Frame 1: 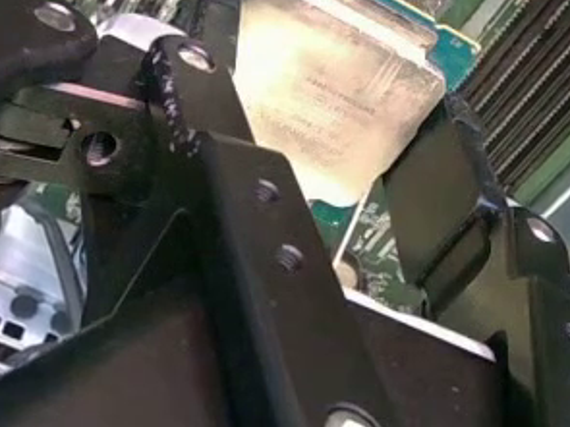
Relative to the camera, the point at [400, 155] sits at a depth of 15.4 cm.
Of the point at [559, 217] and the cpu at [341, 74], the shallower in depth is the cpu at [341, 74].
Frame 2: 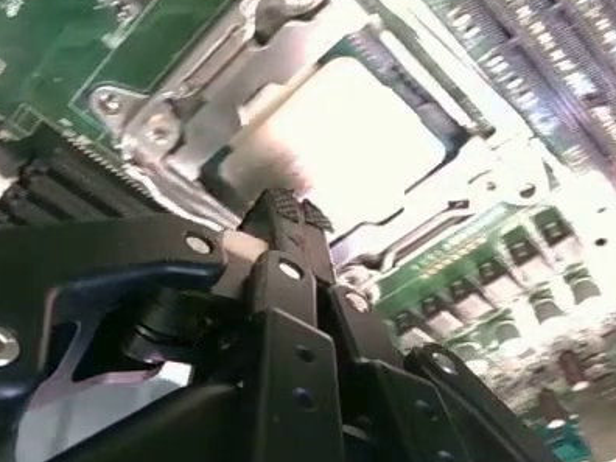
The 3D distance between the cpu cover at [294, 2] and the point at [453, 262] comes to 9.1 cm.
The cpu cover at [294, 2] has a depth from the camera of 12.9 cm.
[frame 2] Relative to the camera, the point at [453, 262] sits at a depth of 18.5 cm.
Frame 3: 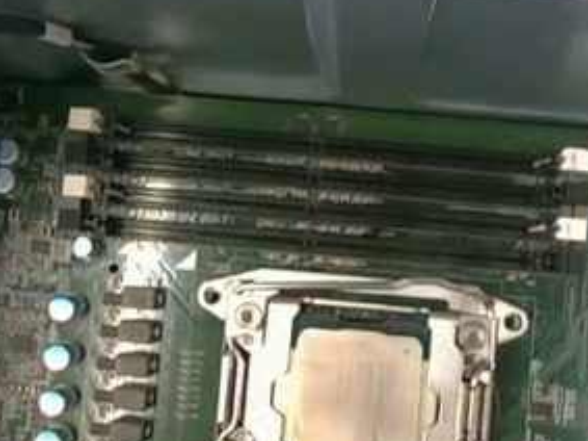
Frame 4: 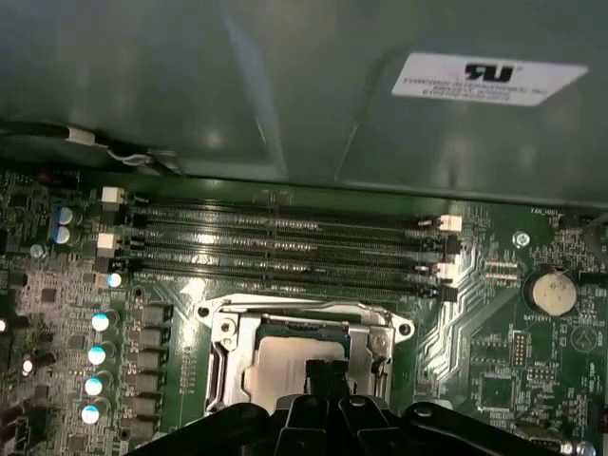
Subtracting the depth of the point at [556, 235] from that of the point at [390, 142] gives -6.6 cm.
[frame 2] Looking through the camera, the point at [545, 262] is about 18.2 cm away.
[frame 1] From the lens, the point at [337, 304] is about 7.7 cm away.
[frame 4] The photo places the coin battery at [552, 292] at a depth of 17.0 cm.
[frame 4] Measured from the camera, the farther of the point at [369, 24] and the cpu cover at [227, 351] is the cpu cover at [227, 351].
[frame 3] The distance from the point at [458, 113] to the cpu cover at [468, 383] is 8.4 cm.
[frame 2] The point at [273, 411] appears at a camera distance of 7.6 cm.
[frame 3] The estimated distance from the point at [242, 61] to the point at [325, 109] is 4.5 cm.
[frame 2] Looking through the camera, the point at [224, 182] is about 15.4 cm away.
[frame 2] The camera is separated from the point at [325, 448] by 7.5 cm.
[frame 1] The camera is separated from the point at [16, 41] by 9.4 cm.
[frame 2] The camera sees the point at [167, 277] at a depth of 10.1 cm.
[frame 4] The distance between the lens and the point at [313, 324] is 17.1 cm.
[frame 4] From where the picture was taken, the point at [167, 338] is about 17.5 cm away.
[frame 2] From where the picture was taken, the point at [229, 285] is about 11.6 cm away.
